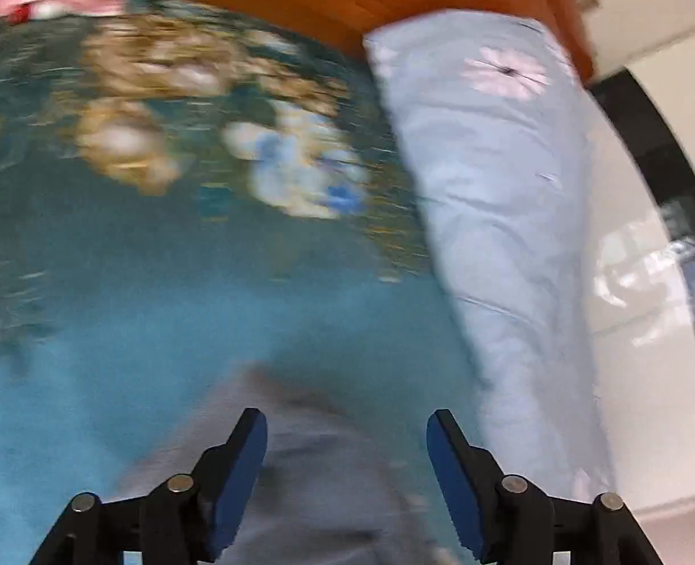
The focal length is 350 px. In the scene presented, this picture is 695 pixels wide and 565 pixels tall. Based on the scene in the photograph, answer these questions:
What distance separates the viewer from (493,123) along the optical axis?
505mm

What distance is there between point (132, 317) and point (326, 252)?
204mm

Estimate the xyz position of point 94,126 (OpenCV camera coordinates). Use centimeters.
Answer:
(-22.5, -14.8, 23.2)

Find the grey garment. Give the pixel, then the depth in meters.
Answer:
(326, 498), 0.232 meters

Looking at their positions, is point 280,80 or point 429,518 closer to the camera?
point 429,518

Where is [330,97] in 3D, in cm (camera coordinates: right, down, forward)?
(-2.6, -28.9, 49.2)

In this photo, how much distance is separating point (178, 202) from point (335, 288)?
17.2 centimetres

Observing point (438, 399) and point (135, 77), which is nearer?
point (135, 77)

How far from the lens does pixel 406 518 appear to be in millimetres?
269

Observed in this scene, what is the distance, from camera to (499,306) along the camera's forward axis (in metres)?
0.46

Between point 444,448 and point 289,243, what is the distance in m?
0.27

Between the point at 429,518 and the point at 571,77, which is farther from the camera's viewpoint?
the point at 571,77

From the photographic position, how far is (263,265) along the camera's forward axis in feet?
1.00

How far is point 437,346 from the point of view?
42.4 centimetres

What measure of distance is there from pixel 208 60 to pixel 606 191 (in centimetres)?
152.4

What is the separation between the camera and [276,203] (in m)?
0.34

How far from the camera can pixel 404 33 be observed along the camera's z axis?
569mm

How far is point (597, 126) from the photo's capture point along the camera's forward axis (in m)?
1.16
